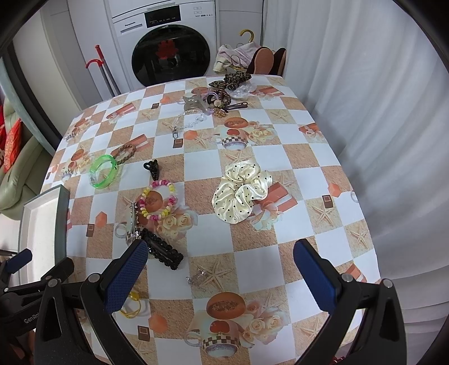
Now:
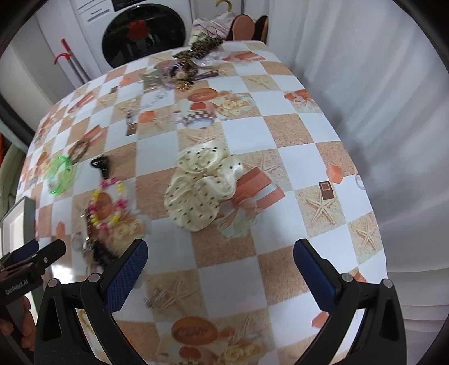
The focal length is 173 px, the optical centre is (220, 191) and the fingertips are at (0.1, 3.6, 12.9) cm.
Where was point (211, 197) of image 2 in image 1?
[251, 197]
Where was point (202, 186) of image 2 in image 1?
[245, 190]
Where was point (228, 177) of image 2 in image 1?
[263, 185]
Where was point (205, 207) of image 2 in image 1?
[245, 205]
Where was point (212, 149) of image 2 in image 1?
[252, 165]
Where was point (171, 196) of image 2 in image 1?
[217, 197]
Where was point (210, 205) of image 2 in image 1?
[248, 204]
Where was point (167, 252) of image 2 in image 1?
[210, 239]
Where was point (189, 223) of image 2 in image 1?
[230, 217]
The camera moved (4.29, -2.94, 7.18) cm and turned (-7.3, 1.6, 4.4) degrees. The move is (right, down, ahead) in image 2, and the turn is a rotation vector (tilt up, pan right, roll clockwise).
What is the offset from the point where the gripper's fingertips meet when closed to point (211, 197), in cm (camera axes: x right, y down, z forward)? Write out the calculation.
Match in image 1: (251, 197)
Lens distortion: small
With the camera's turn undone = (251, 197) rotated by (7.3, -1.6, -4.4) degrees = (246, 173)
Parallax in x = 246 − 211 = 35 px
Pixels from centre = 246 − 220 = 26 px
Depth = (focal length × move right − pixels from centre × move ahead) ÷ parallax = (173 × 4.29 − 26 × 7.18) ÷ 35 = (742.17 − 186.68) ÷ 35 = 555.49 ÷ 35 = 15.9 cm
Right of the camera = (x − centre x) × depth ÷ focal length = (211 − 220) × 15.9 ÷ 173 = -0.8 cm
Down from the camera = (y − centre y) × depth ÷ focal length = (197 − 191) × 15.9 ÷ 173 = 0.6 cm
Offset = (right, down, depth) − fingertips = (-0.8, 0.6, 15.9) − (0.1, 3.6, 12.9) = (-0.9, -3.0, 3.0) cm
Would the fingertips close on that exact spot? no
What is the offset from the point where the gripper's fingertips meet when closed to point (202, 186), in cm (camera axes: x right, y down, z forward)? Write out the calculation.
Match in image 1: (245, 190)
Lens distortion: small
With the camera's turn undone = (245, 190) rotated by (7.3, -1.6, -4.4) degrees = (239, 166)
Parallax in x = 239 − 202 = 37 px
Pixels from centre = 239 − 220 = 19 px
Depth = (focal length × move right − pixels from centre × move ahead) ÷ parallax = (173 × 4.29 − 19 × 7.18) ÷ 37 = (742.17 − 136.42) ÷ 37 = 605.75 ÷ 37 = 16.4 cm
Right of the camera = (x − centre x) × depth ÷ focal length = (202 − 220) × 16.4 ÷ 173 = -1.7 cm
Down from the camera = (y − centre y) × depth ÷ focal length = (186 − 191) × 16.4 ÷ 173 = -0.5 cm
Offset = (right, down, depth) − fingertips = (-1.7, -0.5, 16.4) − (0.1, 3.6, 12.9) = (-1.8, -4.1, 3.5) cm
Would the fingertips close on that exact spot? no
